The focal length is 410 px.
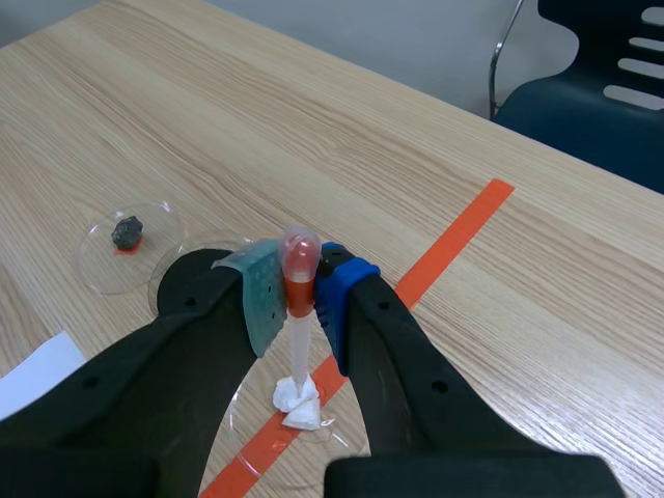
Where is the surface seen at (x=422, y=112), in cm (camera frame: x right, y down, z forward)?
(8.5, -13.6, 40.9)

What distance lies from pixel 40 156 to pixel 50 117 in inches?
2.67

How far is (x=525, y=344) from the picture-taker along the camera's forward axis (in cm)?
26.9

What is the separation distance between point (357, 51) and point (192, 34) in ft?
1.79

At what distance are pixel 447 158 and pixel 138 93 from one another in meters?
0.36

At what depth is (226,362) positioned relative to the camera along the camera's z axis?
91 mm

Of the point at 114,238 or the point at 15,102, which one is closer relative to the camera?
the point at 114,238

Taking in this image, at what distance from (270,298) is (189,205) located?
0.28 m

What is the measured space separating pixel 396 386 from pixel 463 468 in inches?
0.92

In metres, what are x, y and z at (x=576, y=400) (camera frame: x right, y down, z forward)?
(0.146, 0.095, 0.247)

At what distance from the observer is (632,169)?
0.72 metres

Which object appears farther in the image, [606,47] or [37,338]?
[606,47]

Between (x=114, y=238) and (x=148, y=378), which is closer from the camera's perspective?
(x=148, y=378)

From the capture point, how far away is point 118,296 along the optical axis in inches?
12.44

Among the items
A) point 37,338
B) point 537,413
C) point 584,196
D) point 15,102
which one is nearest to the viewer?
point 537,413

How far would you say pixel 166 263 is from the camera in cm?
33.0

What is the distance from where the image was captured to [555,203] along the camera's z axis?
331mm

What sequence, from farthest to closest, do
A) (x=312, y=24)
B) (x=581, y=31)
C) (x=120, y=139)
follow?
(x=312, y=24)
(x=581, y=31)
(x=120, y=139)

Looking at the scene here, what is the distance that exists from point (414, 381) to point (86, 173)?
437 millimetres

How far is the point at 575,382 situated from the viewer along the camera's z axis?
0.829 feet

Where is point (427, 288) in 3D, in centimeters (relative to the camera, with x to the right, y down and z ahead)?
(6.6, 3.1, 29.8)

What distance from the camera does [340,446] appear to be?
9.60 inches

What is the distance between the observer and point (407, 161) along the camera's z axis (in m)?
0.37
